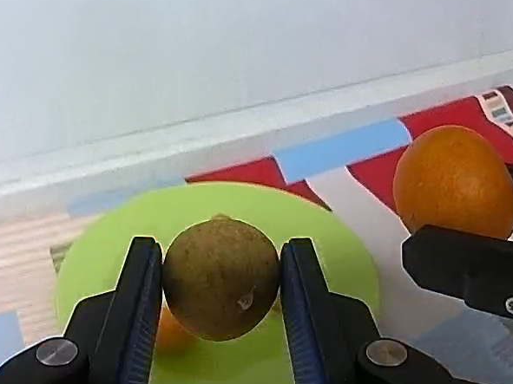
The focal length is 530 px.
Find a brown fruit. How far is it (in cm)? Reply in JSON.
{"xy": [219, 266], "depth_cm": 11.0}
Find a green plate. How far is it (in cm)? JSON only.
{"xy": [243, 376], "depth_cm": 29.1}
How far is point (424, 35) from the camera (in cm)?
54.1
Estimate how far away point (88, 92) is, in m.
0.405
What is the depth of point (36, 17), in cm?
36.1
